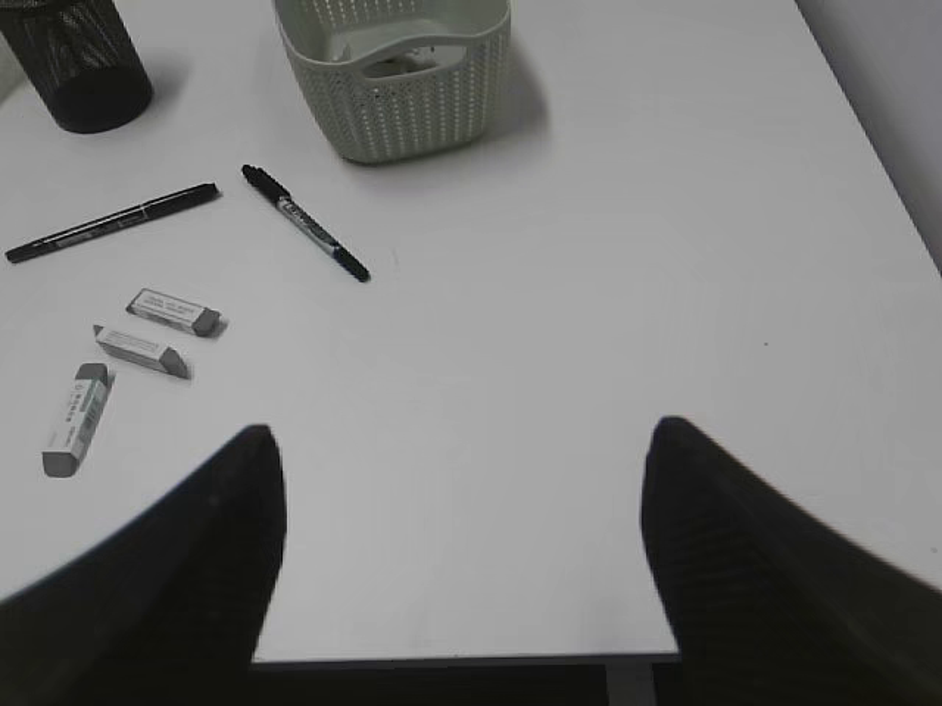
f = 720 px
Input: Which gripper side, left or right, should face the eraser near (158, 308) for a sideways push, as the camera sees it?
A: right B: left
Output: B
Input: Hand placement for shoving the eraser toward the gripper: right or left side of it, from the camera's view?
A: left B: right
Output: A
